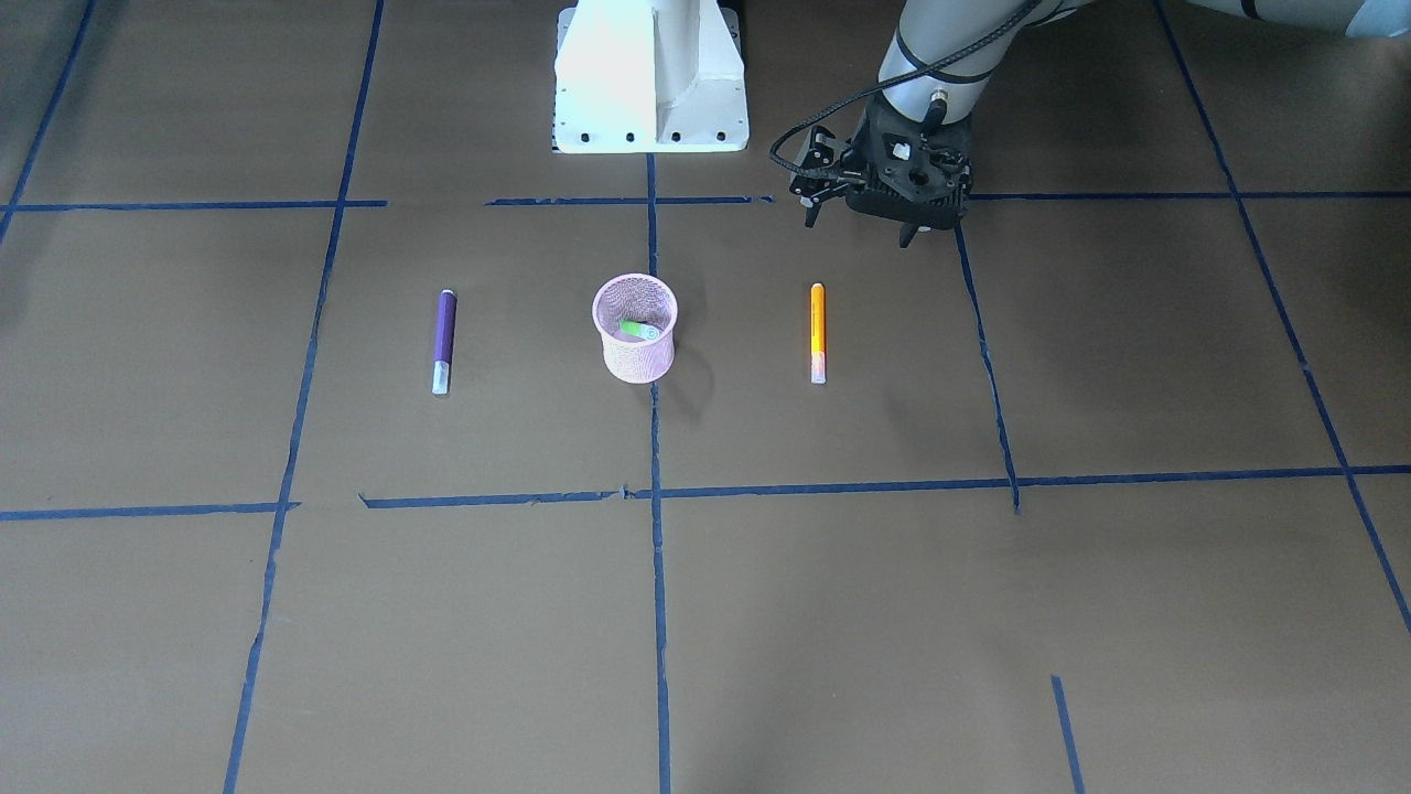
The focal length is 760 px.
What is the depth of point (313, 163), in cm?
99.7
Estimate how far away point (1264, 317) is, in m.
0.964
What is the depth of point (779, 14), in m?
1.143
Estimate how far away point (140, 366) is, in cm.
87.0
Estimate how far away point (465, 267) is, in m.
0.942
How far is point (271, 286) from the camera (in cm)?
91.8
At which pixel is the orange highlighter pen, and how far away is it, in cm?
(817, 296), 93.6 cm
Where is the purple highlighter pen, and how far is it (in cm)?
(445, 334), 89.2 cm
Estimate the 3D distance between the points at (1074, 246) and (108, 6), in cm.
138.8
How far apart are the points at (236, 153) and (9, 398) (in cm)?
39.1
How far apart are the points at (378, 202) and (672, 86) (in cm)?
41.6
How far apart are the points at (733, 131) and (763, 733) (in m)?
0.748
